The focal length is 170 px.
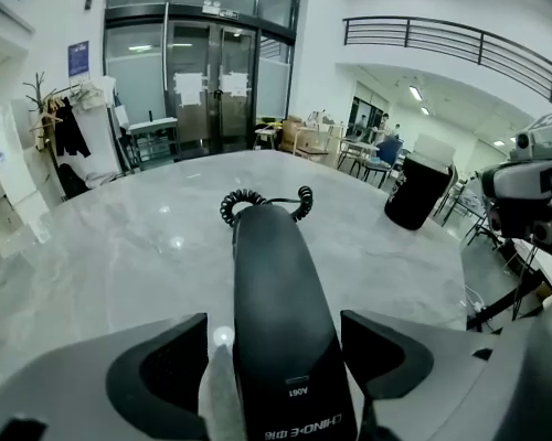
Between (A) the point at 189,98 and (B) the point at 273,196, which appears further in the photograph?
(A) the point at 189,98

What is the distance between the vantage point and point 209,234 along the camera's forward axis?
0.21 m

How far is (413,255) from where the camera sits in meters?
0.20

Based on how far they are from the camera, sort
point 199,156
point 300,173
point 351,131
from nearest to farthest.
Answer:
point 300,173, point 199,156, point 351,131

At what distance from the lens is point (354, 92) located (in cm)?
415.4

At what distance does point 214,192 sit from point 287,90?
4.22m

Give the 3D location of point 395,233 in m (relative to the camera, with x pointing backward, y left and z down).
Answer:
(-0.244, -0.200, 0.019)

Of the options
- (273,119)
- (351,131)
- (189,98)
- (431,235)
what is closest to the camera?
(431,235)

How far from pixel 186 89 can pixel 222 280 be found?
3.41m

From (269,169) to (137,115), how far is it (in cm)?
307.6

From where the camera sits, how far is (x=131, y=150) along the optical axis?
212.2 cm

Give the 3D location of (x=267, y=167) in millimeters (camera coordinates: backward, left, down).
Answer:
(-438, 22, -144)

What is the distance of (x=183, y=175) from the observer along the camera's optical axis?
1.197 feet

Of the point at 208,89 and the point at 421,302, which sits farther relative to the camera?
the point at 208,89

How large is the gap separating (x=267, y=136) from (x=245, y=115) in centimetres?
64.9

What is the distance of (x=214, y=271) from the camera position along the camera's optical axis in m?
0.16

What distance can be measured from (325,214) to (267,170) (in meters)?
0.22

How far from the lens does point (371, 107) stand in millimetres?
4788

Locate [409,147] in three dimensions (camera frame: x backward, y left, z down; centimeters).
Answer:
(-456.1, -445.8, -255.7)

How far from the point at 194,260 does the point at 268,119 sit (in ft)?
13.12

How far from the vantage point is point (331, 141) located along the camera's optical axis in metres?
3.82

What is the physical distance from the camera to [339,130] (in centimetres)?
380.6

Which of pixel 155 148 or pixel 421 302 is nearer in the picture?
pixel 421 302
